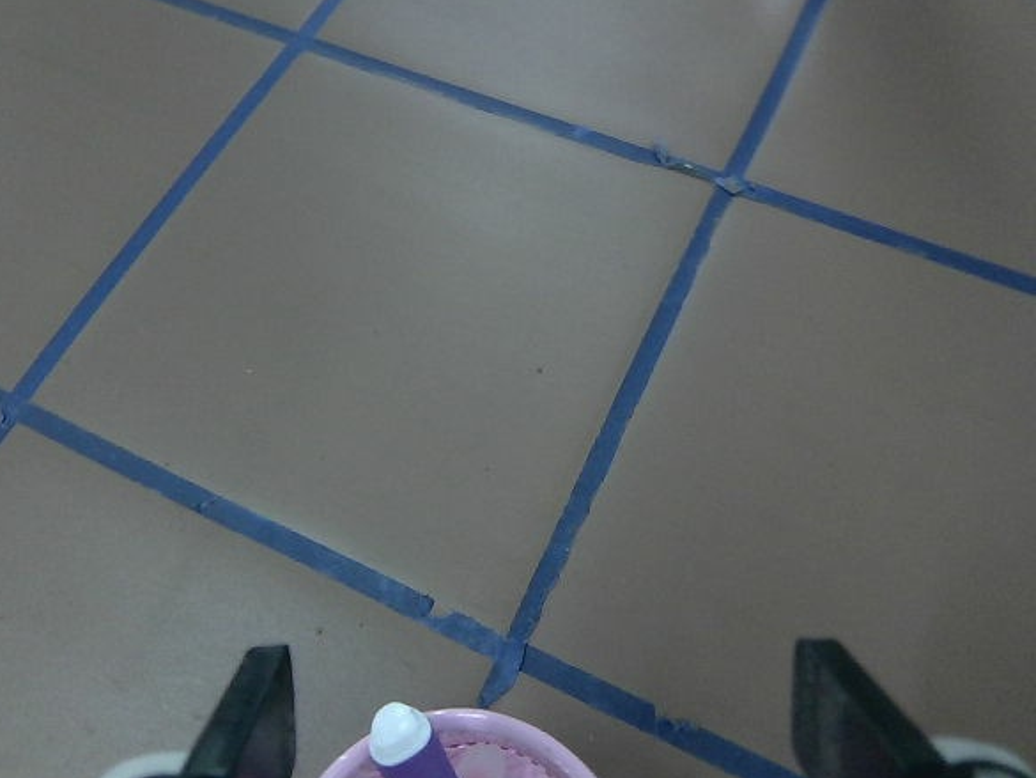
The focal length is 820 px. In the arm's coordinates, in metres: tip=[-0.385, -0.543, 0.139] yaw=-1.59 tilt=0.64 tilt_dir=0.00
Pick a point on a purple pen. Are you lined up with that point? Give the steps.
Purple pen: at (408, 752)
Spot straight below the gripper: (523, 743)
Error right in the image: about -0.030 m
Error up in the image: about -0.013 m
Image right, in the arm's axes = (cos(yaw), sin(yaw)) = (cos(-1.59), sin(-1.59)) = (-0.019, -1.000)
Image up, in the arm's axes = (-sin(yaw), cos(yaw)) = (1.000, -0.019)
Move = error right * image right + error up * image up = -0.030 * (-0.019, -1.000) + (-0.013) * (1.000, -0.019) = (-0.012, 0.030) m
New position = tip + move = (-0.385, -0.543) + (-0.012, 0.030) = (-0.397, -0.513) m
Distance to move = sqrt((-0.012)^2 + 0.030^2) = 0.032 m
Lined up (within 0.02 m)? 0.032 >= 0.02, so no
